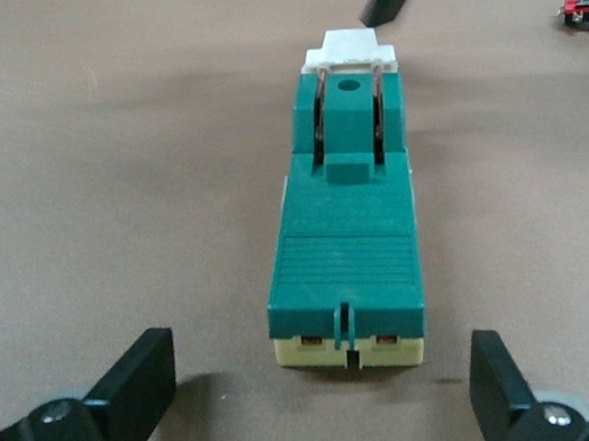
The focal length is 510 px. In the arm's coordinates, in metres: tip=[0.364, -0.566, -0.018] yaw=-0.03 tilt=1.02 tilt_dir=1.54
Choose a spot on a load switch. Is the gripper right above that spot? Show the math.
Load switch: at (350, 213)
Spot straight below the gripper: (321, 359)
Gap right in the picture ~ 0.010 m
Gap up in the picture ~ 0.024 m
Picture right, in the arm's axes = (cos(yaw), sin(yaw)) = (cos(-0.03), sin(-0.03)) = (1.000, -0.030)
Picture up, in the arm's axes = (-sin(yaw), cos(yaw)) = (0.030, 1.000)
Move = gap right * picture right + gap up * picture up = 0.010 * (1.000, -0.030) + 0.024 * (0.030, 1.000) = (0.011, 0.024) m
Target = tip + move = (0.364, -0.566) + (0.011, 0.024) = (0.375, -0.542) m
Length of the move = sqrt(0.011**2 + 0.024**2) = 0.026 m
Lined up (within 0.02 m)? 0.026 >= 0.02, so no
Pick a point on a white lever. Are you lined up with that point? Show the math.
White lever: at (352, 50)
Spot straight below the gripper: (321, 359)
Gap right in the picture ~ 0.013 m
Gap up in the picture ~ 0.106 m
Picture right, in the arm's axes = (cos(yaw), sin(yaw)) = (cos(-0.03), sin(-0.03)) = (1.000, -0.030)
Picture up, in the arm's axes = (-sin(yaw), cos(yaw)) = (0.030, 1.000)
Move = gap right * picture right + gap up * picture up = 0.013 * (1.000, -0.030) + 0.106 * (0.030, 1.000) = (0.016, 0.106) m
Target = tip + move = (0.364, -0.566) + (0.016, 0.106) = (0.380, -0.460) m
Length of the move = sqrt(0.016**2 + 0.106**2) = 0.107 m
Lined up (within 0.02 m)? 0.107 >= 0.02, so no
